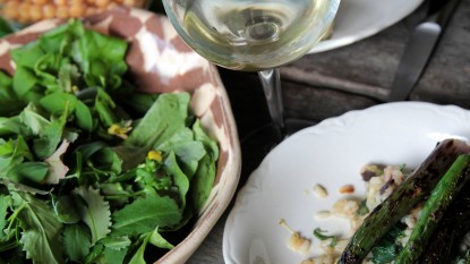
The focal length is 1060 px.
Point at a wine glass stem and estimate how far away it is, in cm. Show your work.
Location: (274, 99)
Edge pixels: (267, 69), (281, 139)
Span in the image = √((281 - 267)² + (139 - 69)²) = 71 px
True span ≈ 5.0 cm
Distance from the camera = focal length × true span / span in the image = 1060 × 5.0 / 71 = 74.6 cm
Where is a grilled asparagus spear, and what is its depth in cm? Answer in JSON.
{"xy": [441, 255], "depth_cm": 64.4}
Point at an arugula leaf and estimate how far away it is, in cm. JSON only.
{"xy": [40, 233], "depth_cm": 66.9}
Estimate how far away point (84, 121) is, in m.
0.747
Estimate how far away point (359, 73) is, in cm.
84.5
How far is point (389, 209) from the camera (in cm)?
67.1
